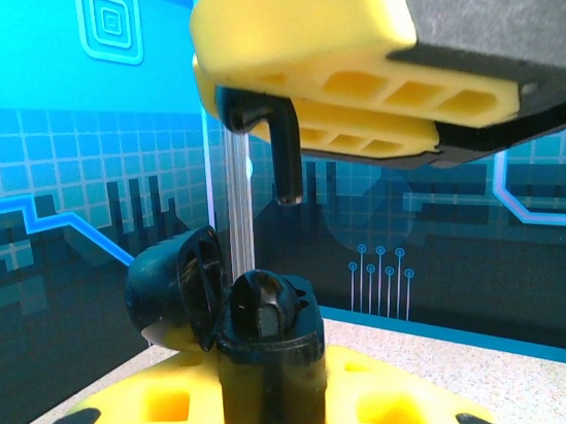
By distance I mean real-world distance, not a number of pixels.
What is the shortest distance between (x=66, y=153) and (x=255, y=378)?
576 millimetres

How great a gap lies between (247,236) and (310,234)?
0.15m

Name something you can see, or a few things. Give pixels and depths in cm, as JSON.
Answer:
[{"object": "black case", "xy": [271, 377], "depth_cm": 6.4}, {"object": "black earbud", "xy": [289, 150], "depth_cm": 8.5}]

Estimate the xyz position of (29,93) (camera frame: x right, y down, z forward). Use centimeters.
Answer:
(-32.2, -15.1, 49.9)

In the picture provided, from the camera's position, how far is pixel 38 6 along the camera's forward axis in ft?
1.66

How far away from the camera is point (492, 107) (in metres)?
0.08

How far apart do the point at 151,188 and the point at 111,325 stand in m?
0.23

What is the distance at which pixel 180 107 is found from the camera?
0.74m

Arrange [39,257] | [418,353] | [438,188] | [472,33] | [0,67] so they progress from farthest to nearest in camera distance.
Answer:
[438,188] → [418,353] → [39,257] → [0,67] → [472,33]

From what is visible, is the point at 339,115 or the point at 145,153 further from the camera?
the point at 145,153

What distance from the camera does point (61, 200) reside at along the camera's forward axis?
0.54 m

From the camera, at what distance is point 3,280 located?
0.48 metres

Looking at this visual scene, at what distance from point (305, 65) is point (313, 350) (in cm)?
4.8

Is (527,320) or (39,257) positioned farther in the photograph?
(527,320)

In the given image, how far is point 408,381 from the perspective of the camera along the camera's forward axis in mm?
69

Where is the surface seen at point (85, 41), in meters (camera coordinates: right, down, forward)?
(-0.282, -0.243, 0.565)

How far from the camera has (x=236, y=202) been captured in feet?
2.88

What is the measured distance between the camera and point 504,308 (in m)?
0.69
